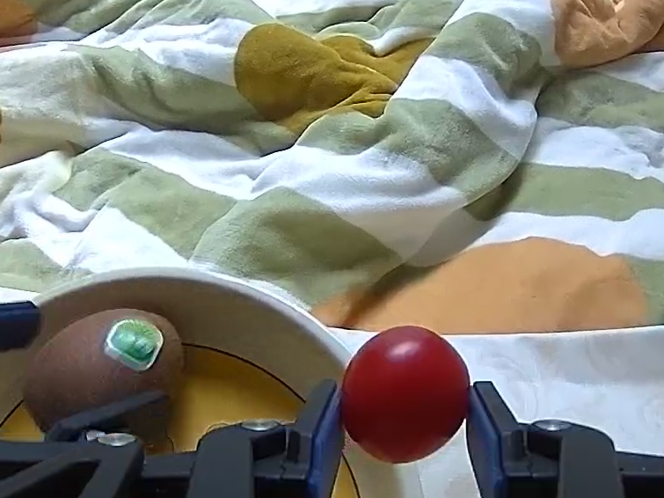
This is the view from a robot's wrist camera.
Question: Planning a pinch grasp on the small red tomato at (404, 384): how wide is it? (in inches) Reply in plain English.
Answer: Looks like 1.0 inches.

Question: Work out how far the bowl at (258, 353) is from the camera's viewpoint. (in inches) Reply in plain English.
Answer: 9.1 inches from the camera.

